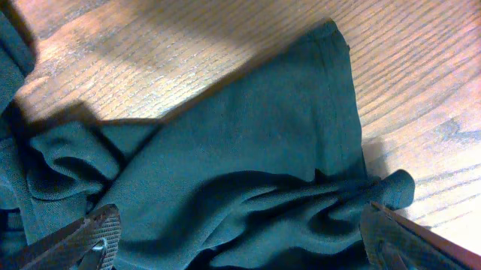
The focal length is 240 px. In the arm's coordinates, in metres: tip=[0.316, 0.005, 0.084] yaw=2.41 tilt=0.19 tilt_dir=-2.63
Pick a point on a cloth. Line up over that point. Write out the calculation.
Cloth: pixel (239, 187)
Going straight down, the gripper lands at: (231, 152)
Gap right in the image ~ 0.006 m
Gap up in the image ~ -0.027 m
Image right, in the arm's axes = (cos(yaw), sin(yaw)) = (cos(2.41), sin(2.41)) = (-0.744, 0.668)
Image up, in the arm's axes = (-sin(yaw), cos(yaw)) = (-0.668, -0.744)
Move = gap right * image right + gap up * image up = 0.006 * (-0.744, 0.668) + (-0.027) * (-0.668, -0.744) = (0.014, 0.024) m
New position = tip + move = (0.316, 0.005) + (0.014, 0.024) = (0.330, 0.029) m
Distance to move = sqrt(0.014**2 + 0.024**2) = 0.028 m
Lined up to begin with (within 0.02 m)? 0.028 >= 0.02, so no
